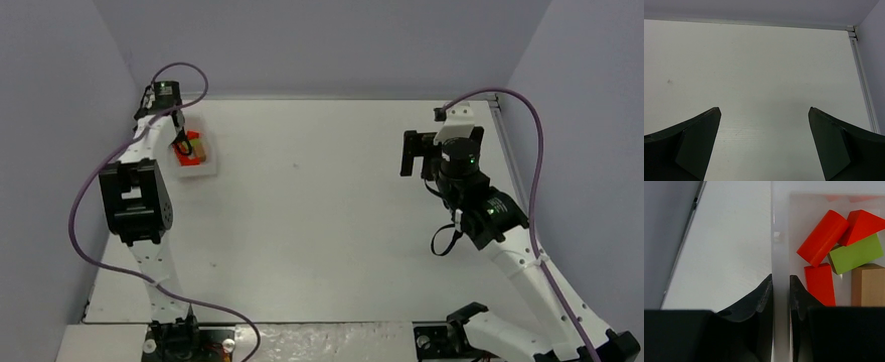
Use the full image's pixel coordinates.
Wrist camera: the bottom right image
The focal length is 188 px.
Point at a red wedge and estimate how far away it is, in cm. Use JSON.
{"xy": [864, 225], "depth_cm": 16.1}
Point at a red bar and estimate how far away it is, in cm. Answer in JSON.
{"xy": [820, 283], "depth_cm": 17.7}
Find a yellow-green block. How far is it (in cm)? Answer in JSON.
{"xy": [855, 254], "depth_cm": 17.5}
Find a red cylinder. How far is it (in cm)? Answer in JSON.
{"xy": [823, 237], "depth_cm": 16.6}
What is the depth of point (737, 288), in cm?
22.5
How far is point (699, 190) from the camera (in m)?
0.222
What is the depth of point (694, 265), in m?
0.229
